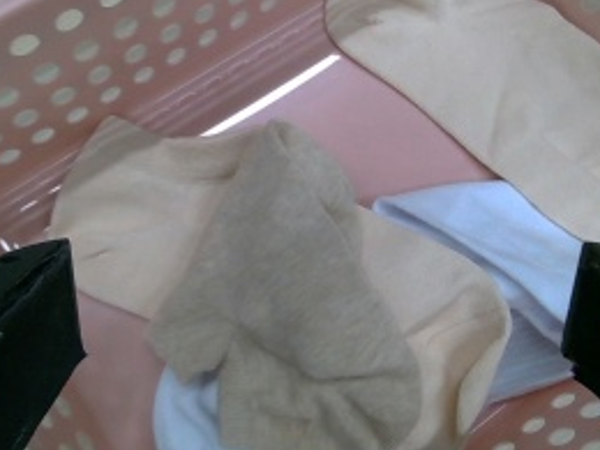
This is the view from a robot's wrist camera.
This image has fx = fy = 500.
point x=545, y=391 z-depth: 7.9 inches
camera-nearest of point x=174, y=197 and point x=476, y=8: Point x=174, y=197
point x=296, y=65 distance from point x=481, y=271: 4.6 inches
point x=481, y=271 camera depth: 7.3 inches
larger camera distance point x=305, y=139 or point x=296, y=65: Point x=296, y=65
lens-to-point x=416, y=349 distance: 7.3 inches
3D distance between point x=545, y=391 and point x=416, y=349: 2.3 inches
